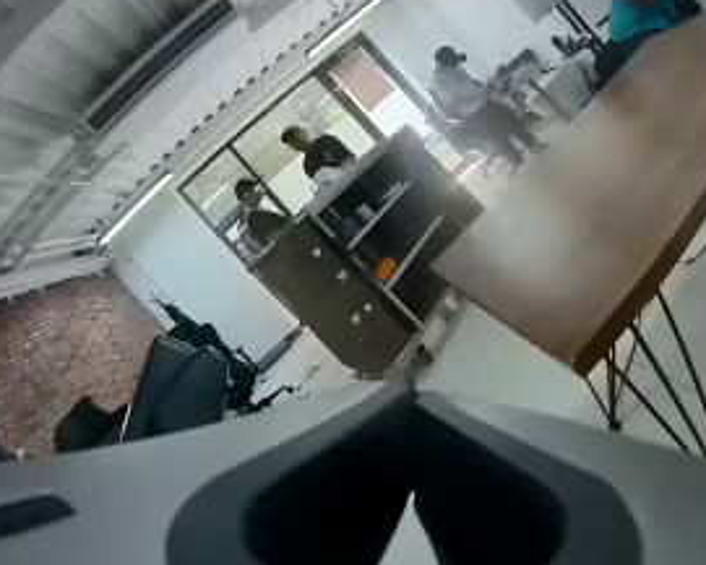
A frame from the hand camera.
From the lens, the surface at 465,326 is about 2.0 m away.
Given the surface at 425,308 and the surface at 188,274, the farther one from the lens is the surface at 188,274.
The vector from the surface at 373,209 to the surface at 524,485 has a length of 2.2 m.
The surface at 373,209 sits 2.2 m from the camera.
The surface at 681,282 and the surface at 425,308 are 1.3 m apart.
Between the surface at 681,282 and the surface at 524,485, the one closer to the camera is the surface at 524,485.
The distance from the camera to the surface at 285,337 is 4.2 m.
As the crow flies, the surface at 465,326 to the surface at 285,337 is 2.5 m.
